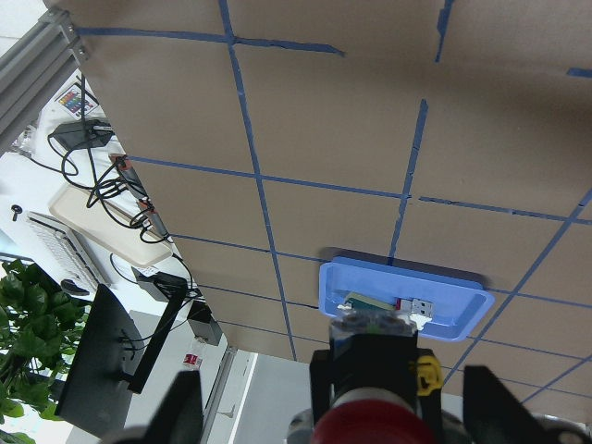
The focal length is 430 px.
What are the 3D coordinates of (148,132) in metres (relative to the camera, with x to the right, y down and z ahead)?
(-0.239, -0.143, 0.689)

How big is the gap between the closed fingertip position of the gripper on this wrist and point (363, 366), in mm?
13

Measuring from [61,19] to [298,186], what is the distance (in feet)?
1.295

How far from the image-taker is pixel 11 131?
0.486 m

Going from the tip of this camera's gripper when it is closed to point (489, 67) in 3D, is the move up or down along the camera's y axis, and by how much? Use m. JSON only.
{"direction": "up", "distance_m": 0.226}

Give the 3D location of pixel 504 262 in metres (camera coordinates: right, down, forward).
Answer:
(0.360, 0.070, 0.748)

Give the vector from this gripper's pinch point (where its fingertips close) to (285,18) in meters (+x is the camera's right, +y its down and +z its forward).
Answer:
(-0.026, -0.284, 0.317)

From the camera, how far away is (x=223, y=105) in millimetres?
605

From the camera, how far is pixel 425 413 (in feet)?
0.545

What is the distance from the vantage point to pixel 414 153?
1.949 ft

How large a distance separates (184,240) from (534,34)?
75.3 cm

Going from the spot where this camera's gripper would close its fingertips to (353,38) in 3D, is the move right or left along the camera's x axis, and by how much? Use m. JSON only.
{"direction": "right", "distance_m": 0.050}

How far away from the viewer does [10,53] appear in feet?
1.614

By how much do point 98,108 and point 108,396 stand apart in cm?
82.7

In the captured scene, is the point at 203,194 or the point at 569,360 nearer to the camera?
the point at 203,194

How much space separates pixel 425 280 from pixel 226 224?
15.95 inches

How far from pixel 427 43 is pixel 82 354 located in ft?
3.384

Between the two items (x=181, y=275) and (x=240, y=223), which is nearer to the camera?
(x=240, y=223)

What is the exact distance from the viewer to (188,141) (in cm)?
68.3

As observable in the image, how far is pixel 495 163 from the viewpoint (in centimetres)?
57.5

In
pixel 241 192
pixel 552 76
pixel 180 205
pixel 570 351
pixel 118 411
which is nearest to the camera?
pixel 552 76

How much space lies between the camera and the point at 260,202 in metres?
0.774

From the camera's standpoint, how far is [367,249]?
0.816 metres

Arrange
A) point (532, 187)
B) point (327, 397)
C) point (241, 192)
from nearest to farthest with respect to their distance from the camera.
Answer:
point (327, 397) → point (532, 187) → point (241, 192)

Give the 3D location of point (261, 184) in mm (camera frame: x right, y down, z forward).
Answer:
(-62, -64, 730)

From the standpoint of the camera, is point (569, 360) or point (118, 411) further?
point (118, 411)

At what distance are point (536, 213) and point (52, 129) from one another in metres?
0.896
